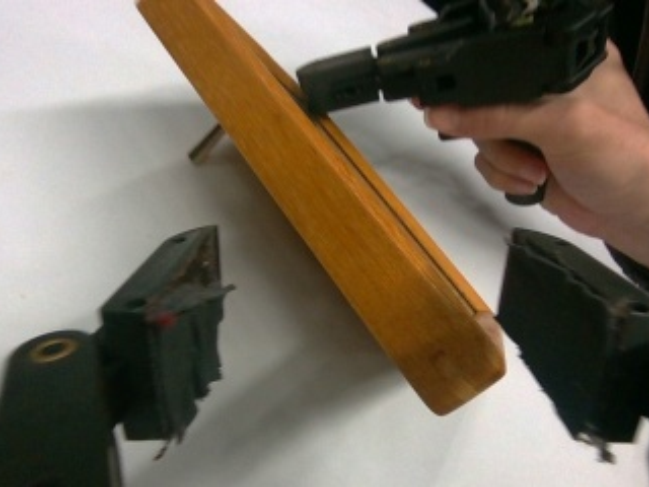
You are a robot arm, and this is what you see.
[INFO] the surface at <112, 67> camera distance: 0.23 meters
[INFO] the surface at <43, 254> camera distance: 0.16 meters
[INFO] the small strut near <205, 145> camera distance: 0.21 meters
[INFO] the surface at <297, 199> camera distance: 0.12 meters
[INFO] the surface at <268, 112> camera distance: 0.13 meters
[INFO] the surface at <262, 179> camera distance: 0.13 meters
